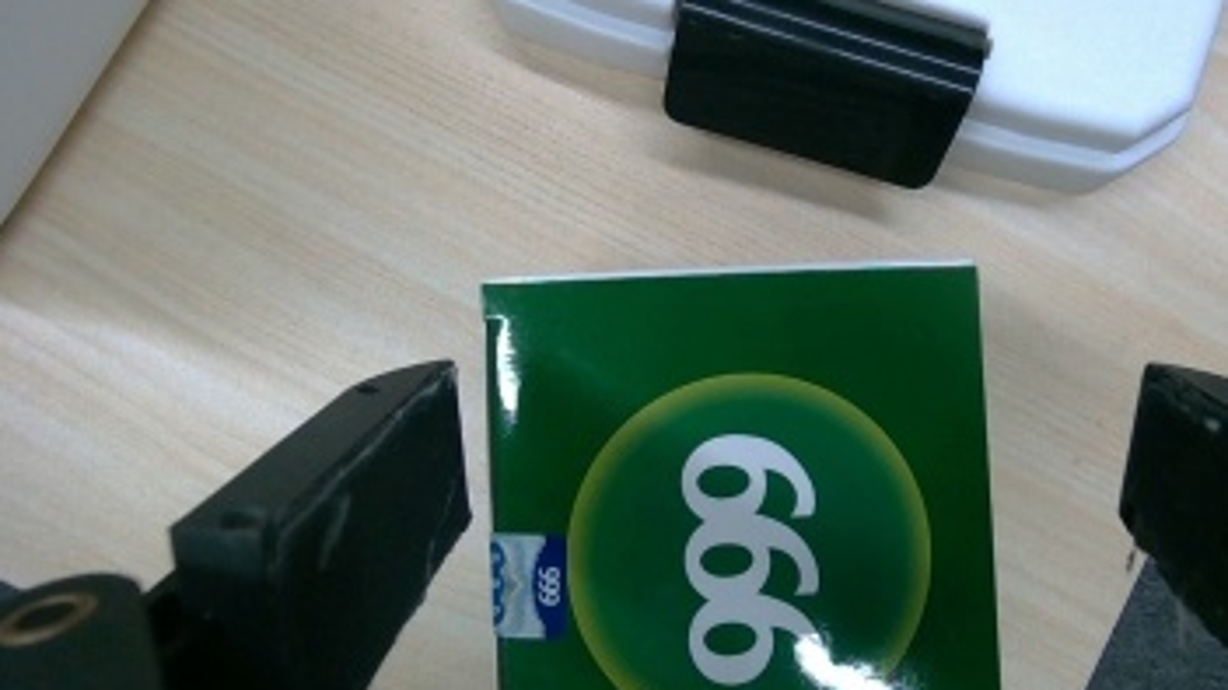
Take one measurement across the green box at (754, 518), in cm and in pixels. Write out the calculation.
Real span: about 7.4 cm
Edges: (496, 527), (989, 510)
Span in pixels = sqrt((989 - 496)^2 + (527 - 510)^2) = 493 px
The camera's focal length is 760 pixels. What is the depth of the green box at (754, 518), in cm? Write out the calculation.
Distance = focal length * real span / span in pixels = 760 * 7.4 / 493 = 11.4 cm
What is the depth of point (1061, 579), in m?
0.193
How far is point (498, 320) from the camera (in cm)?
11.4
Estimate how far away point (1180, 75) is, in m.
0.172
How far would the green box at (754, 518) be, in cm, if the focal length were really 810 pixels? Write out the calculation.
Distance = focal length * real span / span in pixels = 810 * 7.4 / 493 = 12.2 cm
